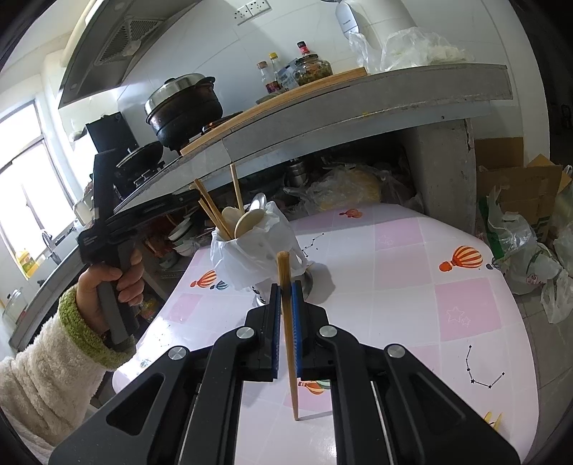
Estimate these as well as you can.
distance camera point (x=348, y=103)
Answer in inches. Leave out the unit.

11.9

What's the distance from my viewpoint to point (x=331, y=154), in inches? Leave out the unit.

31.9

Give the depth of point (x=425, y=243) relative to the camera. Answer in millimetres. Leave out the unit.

342

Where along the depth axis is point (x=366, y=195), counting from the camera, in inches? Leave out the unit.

21.1

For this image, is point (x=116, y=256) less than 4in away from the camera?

Nope

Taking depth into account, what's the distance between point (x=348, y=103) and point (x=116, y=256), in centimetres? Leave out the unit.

39.3

